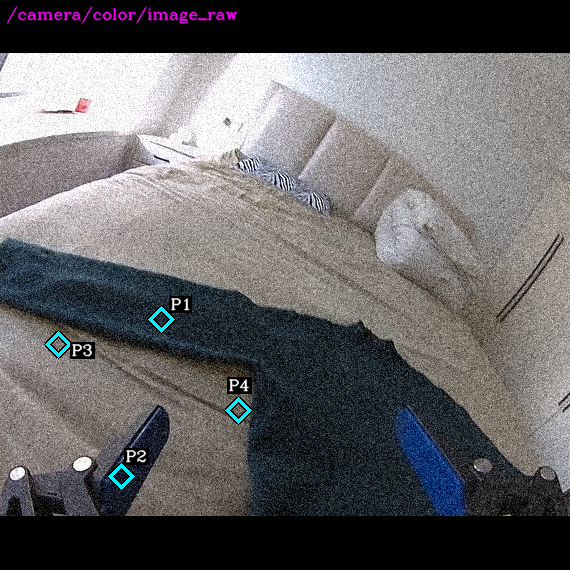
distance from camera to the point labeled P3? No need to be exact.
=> about 18 cm
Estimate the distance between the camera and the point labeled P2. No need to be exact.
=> about 6 cm
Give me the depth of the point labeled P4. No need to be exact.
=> about 24 cm
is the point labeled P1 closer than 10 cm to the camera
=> nope
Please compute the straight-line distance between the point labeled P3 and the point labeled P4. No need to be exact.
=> about 19 cm
